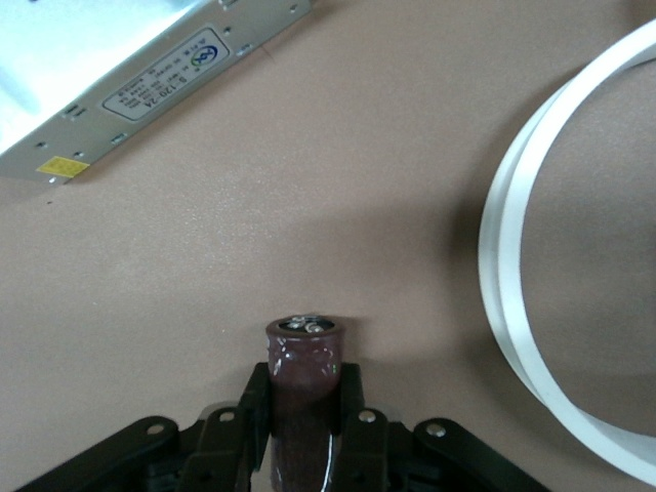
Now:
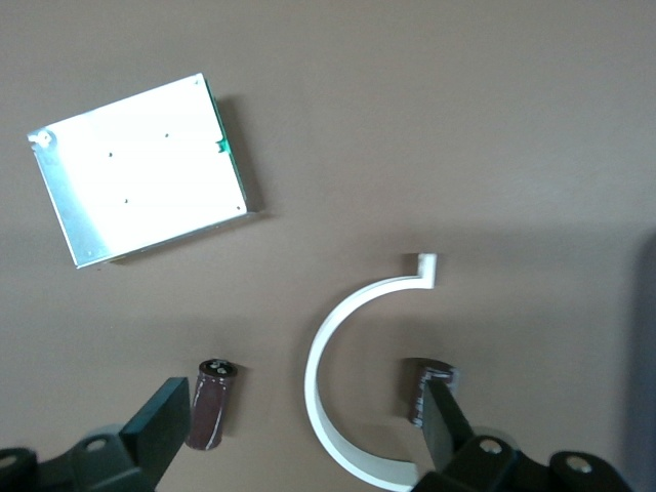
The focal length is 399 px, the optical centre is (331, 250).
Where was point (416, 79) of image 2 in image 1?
out of view
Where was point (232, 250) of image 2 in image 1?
[277, 96]
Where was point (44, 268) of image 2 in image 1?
out of view
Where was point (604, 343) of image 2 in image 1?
out of view
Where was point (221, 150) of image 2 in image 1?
out of view
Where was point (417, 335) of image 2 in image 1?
out of view
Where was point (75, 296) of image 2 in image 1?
[21, 262]
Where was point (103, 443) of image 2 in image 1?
on the gripper
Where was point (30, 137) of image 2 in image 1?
out of view
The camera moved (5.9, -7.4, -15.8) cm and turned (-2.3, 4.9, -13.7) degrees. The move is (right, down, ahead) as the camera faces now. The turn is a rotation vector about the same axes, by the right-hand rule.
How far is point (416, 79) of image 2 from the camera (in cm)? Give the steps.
Match in image 1: out of view, so can't triangulate
Depth by eye ≈ 30.0 cm
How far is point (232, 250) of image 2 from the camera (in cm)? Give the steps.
Match in image 1: (277, 96)
Lens distortion: small
Corrected for the turn = (277, 96) rotated by (2.3, -4.9, 13.7) degrees = (282, 63)
Disparity in y = 63 - 250 = -187 px
Pixels from centre = 63 - 250 = -187 px
Depth = (focal length × move down - pixels from centre × move ahead) / disparity = (399 × (-7.4) - (-187) × (-15.8)) / (-187) = (-2952.6 - 2954.6) / (-187) = -5907.2 / (-187) = 31.6 cm
